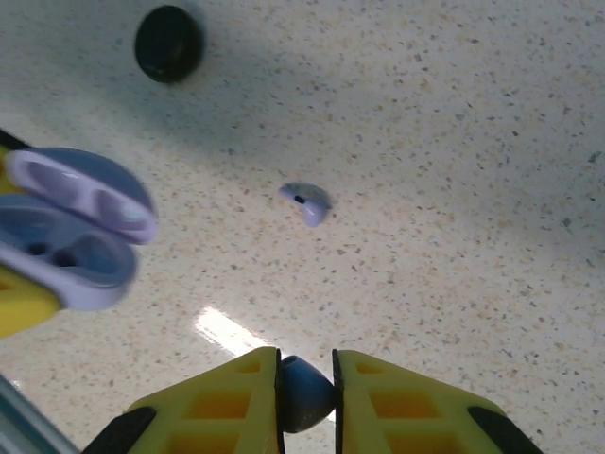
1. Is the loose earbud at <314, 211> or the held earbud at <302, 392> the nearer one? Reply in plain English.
That would be the held earbud.
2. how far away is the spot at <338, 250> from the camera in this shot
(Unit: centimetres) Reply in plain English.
I'd estimate 21.2 cm.
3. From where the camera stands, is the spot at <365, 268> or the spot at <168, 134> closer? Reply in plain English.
The spot at <365, 268> is closer.
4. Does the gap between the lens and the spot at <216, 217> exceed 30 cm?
no
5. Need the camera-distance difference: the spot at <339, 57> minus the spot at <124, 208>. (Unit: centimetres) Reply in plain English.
About 9.5 cm further away.
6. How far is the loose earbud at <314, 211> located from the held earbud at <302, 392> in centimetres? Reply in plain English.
Just about 13.1 cm.
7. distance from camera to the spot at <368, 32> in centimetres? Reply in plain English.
Roughly 20.9 cm from the viewpoint.
